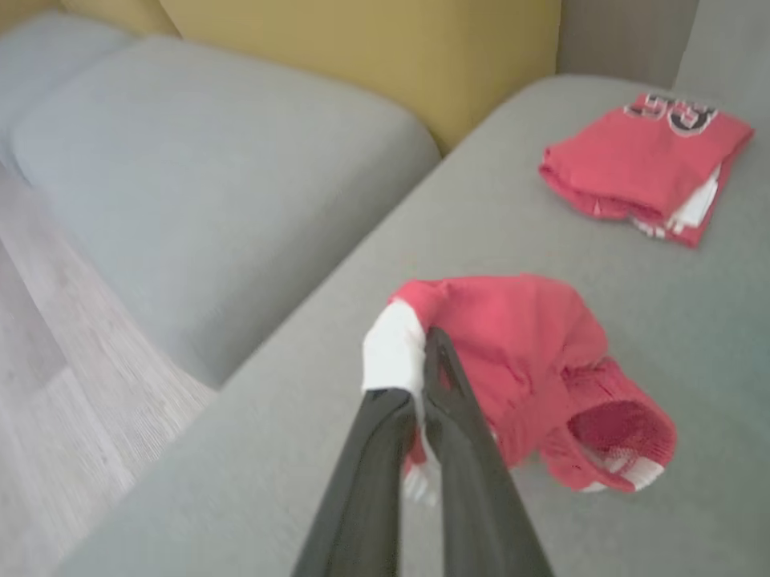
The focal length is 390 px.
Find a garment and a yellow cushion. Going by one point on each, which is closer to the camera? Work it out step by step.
Garment: at (639, 171), depth ≈ 40.5 cm
Yellow cushion: at (447, 54), depth ≈ 60.8 cm
Depths: 40.5 < 60.8
Closer to the camera: garment
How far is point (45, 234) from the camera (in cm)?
133.1
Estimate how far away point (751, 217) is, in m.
0.39
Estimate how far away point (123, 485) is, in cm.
77.4
